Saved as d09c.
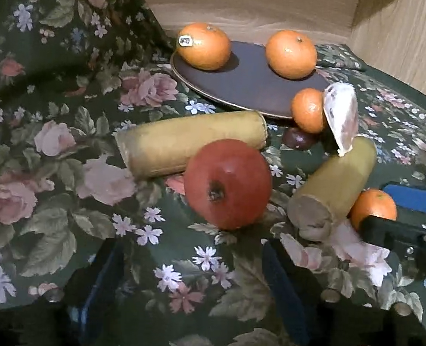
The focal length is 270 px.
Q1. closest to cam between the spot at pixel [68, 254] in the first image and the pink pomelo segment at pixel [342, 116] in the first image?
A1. When the spot at pixel [68, 254] in the first image and the pink pomelo segment at pixel [342, 116] in the first image are compared by distance to the camera, the closer is the spot at pixel [68, 254] in the first image.

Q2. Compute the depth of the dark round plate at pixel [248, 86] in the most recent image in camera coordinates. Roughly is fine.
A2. The camera sees the dark round plate at pixel [248, 86] in the most recent image at a depth of 281 millimeters.

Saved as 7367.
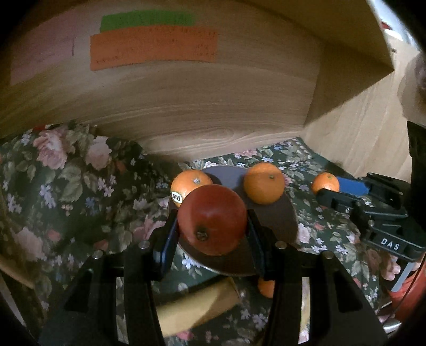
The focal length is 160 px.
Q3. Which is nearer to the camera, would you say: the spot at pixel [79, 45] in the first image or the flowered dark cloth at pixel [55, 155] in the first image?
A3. Between the spot at pixel [79, 45] in the first image and the flowered dark cloth at pixel [55, 155] in the first image, the one more in the foreground is the flowered dark cloth at pixel [55, 155] in the first image.

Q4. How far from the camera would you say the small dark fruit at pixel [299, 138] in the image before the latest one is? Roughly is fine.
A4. The small dark fruit at pixel [299, 138] in the image before the latest one has a depth from the camera of 215 millimeters.

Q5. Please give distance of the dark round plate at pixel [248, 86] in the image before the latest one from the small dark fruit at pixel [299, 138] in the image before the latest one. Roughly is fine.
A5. The dark round plate at pixel [248, 86] in the image before the latest one and the small dark fruit at pixel [299, 138] in the image before the latest one sit about 99 millimeters from each other.

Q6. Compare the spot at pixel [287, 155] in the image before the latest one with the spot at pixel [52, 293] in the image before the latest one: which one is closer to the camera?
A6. Between the spot at pixel [287, 155] in the image before the latest one and the spot at pixel [52, 293] in the image before the latest one, the one closer to the camera is the spot at pixel [52, 293] in the image before the latest one.

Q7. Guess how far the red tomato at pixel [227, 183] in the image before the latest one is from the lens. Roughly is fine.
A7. The range from the camera to the red tomato at pixel [227, 183] in the image before the latest one is 130 millimeters.

